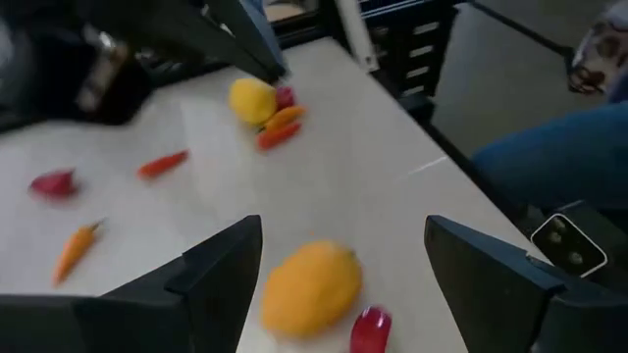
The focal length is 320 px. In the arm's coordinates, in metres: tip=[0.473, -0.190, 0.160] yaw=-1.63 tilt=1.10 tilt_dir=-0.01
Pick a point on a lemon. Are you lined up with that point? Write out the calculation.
Lemon: pixel (309, 288)
Going straight down, the gripper lands: below the image
Offset right in the image: about -0.025 m
Offset up in the image: about 0.030 m
Image right, in the arm's axes = (cos(yaw), sin(yaw)) = (cos(-1.63), sin(-1.63)) = (-0.059, -0.998)
Image up, in the arm's axes = (-sin(yaw), cos(yaw)) = (0.998, -0.059)
Move = offset right * image right + offset up * image up = -0.025 * (-0.059, -0.998) + 0.030 * (0.998, -0.059) = (0.031, 0.023) m
Target = tip + move = (0.473, -0.190) + (0.031, 0.023) = (0.504, -0.167) m
Distance to move = sqrt(0.031^2 + 0.023^2) = 0.039 m
Lined up (within 0.02 m)? 0.039 >= 0.02, so no
